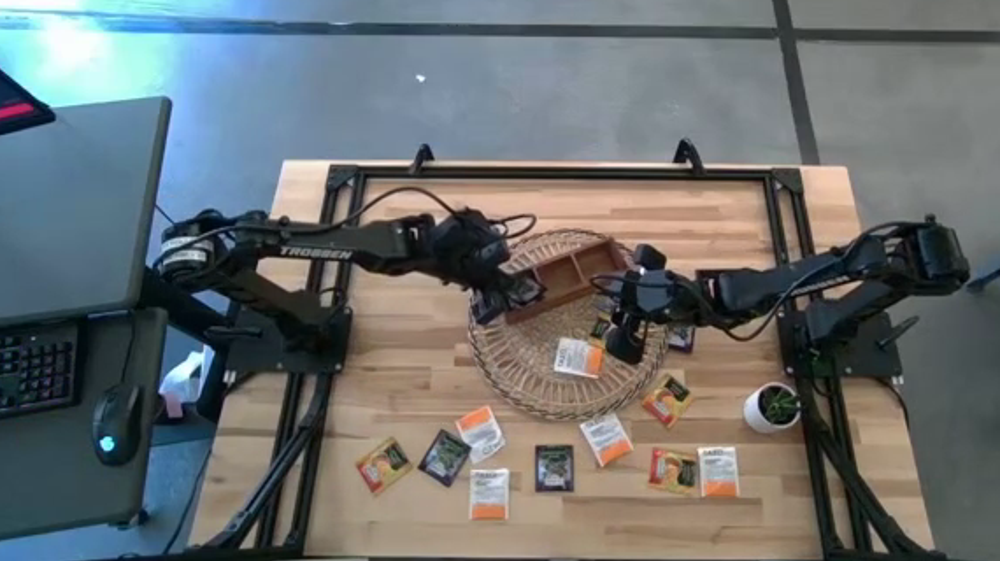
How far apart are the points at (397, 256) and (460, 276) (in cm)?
13.2
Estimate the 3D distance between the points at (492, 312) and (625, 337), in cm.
21.1
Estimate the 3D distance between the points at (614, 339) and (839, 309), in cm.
35.2
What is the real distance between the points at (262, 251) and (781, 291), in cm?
66.7
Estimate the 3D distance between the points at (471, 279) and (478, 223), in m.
0.12
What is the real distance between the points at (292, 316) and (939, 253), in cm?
90.5
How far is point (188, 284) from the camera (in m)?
0.68
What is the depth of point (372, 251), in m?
0.76
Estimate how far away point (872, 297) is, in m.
0.79
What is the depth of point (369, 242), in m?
0.77
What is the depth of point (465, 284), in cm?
91.4
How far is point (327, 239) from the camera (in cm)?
73.5
